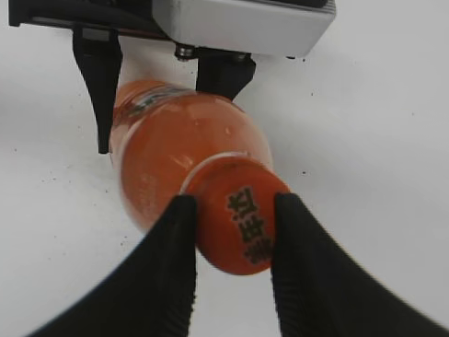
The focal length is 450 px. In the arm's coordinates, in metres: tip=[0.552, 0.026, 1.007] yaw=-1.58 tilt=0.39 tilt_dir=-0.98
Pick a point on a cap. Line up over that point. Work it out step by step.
Cap: at (238, 228)
Spot straight below the gripper: (235, 232)
Offset right in the picture ≈ -0.001 m
Offset up in the picture ≈ 0.003 m
Picture right, in the arm's axes = (cos(yaw), sin(yaw)) = (cos(-1.58), sin(-1.58)) = (-0.009, -1.000)
Picture up, in the arm's axes = (-sin(yaw), cos(yaw)) = (1.000, -0.009)
Move = offset right · picture right + offset up · picture up = -0.001 · (-0.009, -1.000) + 0.003 · (1.000, -0.009) = (0.003, 0.001) m
Target = tip + move = (0.552, 0.026) + (0.003, 0.001) = (0.555, 0.027) m
Length of the move = √(0.003² + 0.001²) = 0.003 m
Lined up before moving (within 0.02 m)? 0.003 < 0.02, so yes
